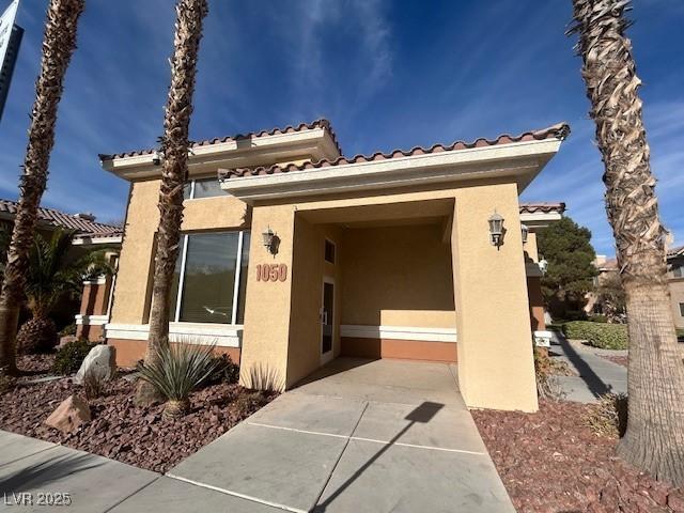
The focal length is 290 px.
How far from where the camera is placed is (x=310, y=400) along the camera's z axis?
20.0ft

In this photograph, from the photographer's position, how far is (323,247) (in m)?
8.90

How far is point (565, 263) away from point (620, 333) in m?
16.2

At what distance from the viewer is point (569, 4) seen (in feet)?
15.4

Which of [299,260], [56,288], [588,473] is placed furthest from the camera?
[56,288]

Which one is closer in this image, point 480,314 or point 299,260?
point 480,314

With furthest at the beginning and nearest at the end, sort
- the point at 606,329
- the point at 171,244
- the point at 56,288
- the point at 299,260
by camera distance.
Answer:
the point at 606,329
the point at 56,288
the point at 299,260
the point at 171,244

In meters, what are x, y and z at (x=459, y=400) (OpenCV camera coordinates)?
(2.42, 2.97, 6.02)

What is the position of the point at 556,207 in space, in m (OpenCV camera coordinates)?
(6.43, -1.46, 8.75)

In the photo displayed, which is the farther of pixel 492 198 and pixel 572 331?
pixel 572 331

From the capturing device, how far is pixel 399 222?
31.5ft

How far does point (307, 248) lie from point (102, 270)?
896 cm

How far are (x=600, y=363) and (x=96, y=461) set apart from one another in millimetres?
13798

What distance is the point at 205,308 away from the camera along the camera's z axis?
28.0 feet

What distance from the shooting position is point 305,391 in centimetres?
661

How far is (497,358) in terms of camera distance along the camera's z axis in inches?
216

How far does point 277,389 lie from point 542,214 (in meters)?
8.90

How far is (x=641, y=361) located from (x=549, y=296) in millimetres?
29078

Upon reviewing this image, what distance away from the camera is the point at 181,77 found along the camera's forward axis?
21.3 ft

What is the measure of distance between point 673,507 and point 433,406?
324 cm

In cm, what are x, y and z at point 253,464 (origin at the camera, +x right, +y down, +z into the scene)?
(-116, 273, 384)

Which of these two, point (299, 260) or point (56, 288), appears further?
point (56, 288)

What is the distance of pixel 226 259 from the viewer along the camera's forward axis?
341 inches
